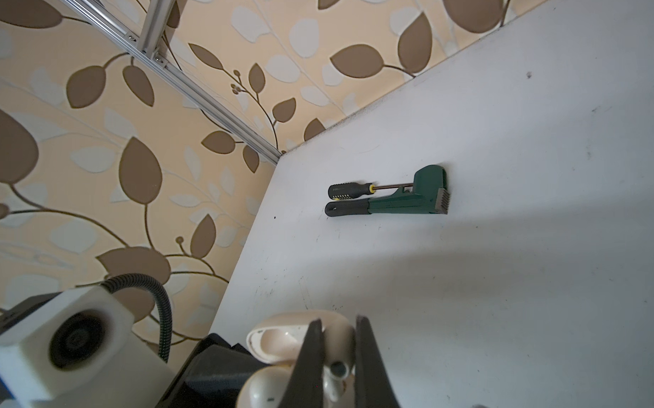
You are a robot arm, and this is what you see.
<question>In this image, which is closer: the point at x=514, y=352 or the point at x=183, y=49?</question>
<answer>The point at x=514, y=352 is closer.</answer>
<question>In this image, which is closer: the point at x=101, y=327 or the point at x=284, y=124?</question>
<answer>The point at x=101, y=327 is closer.</answer>
<question>In this image, which is closer: the point at x=80, y=188 or the point at x=527, y=378?</question>
<answer>The point at x=527, y=378 is closer.</answer>
<question>From the point at x=527, y=378, how far is the point at x=514, y=352 (cm)?</question>
<answer>The distance is about 1.6 cm.</answer>
